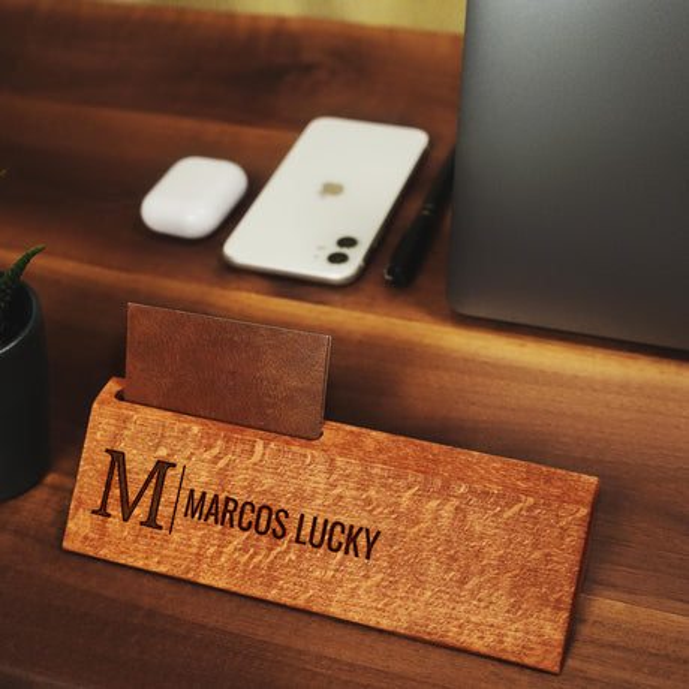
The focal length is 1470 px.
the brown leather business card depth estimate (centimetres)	63.6
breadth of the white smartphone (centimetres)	7.1
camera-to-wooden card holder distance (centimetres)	62.9
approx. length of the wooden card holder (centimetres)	21.7
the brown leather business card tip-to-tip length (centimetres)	8.7
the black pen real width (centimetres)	1.3
